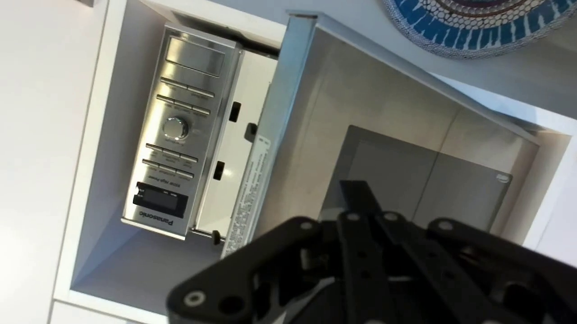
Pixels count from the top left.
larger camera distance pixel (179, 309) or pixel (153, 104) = pixel (153, 104)
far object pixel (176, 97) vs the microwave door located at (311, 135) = pixel (176, 97)
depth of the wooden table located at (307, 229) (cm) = can't see any wooden table
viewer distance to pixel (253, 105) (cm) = 43
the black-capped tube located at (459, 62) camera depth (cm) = not visible
